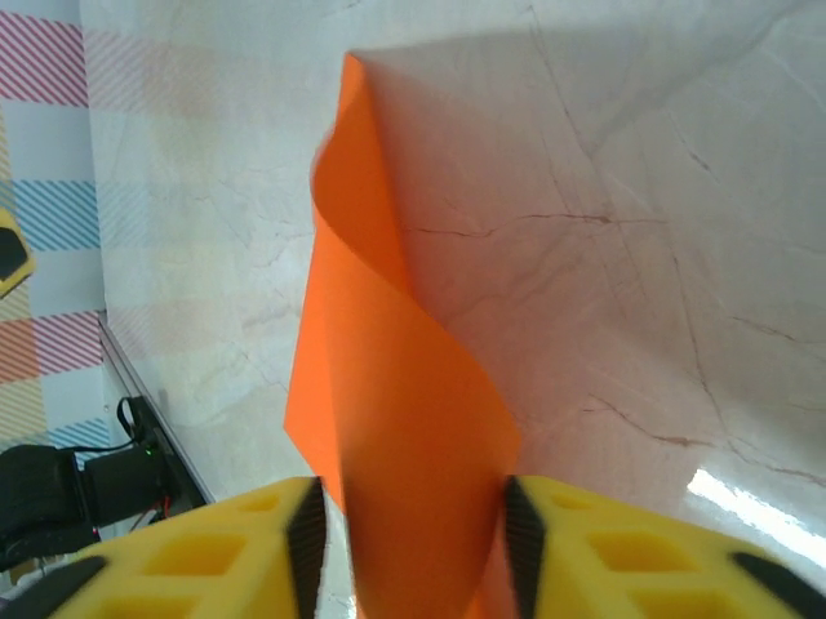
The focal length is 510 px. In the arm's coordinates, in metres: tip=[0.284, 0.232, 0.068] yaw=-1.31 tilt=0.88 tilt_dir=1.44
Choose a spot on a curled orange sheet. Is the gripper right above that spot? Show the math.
Curled orange sheet: pixel (396, 418)
Where the gripper would land: (415, 502)
Offset right in the image ≈ -0.006 m
Offset up in the image ≈ 0.015 m
Image right, in the arm's axes = (cos(yaw), sin(yaw)) = (cos(-1.31), sin(-1.31)) = (0.258, -0.966)
Image up, in the arm's axes = (-sin(yaw), cos(yaw)) = (0.966, 0.258)
Move = offset right · image right + offset up · image up = -0.006 · (0.258, -0.966) + 0.015 · (0.966, 0.258) = (0.013, 0.010) m
Goal = tip + move = (0.284, 0.232) + (0.013, 0.010) = (0.297, 0.242) m
Length of the move = √(0.013² + 0.010²) = 0.016 m
Lined up (within 0.02 m)? 0.016 < 0.02, so yes
